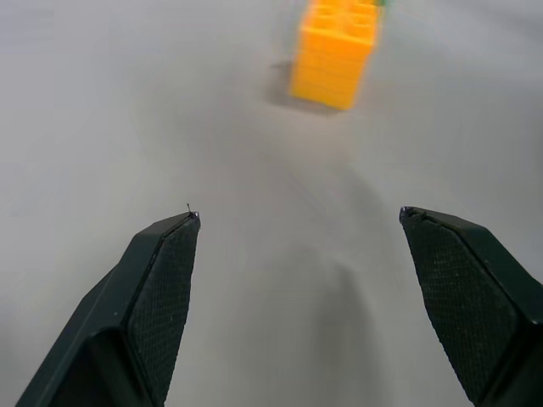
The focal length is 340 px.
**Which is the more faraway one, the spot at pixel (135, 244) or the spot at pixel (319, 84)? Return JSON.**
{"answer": "spot at pixel (319, 84)"}

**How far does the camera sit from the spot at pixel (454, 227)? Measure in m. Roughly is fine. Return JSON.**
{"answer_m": 0.08}

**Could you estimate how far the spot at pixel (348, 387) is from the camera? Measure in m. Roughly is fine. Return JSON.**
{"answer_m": 0.10}

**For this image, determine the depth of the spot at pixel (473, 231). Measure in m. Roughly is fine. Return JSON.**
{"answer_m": 0.07}

